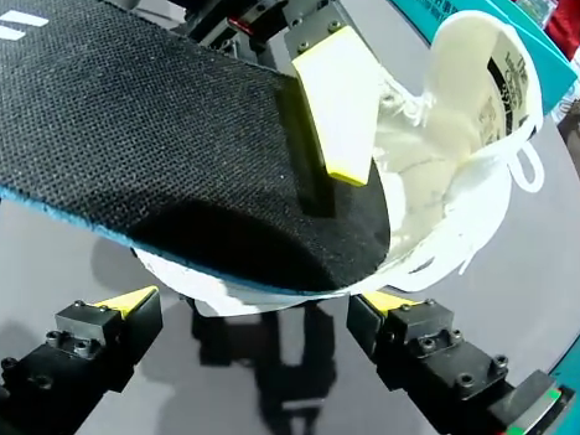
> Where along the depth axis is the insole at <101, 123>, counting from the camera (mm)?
32 millimeters
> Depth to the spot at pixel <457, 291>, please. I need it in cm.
19.0 centimeters
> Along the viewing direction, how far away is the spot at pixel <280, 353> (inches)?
6.5 inches
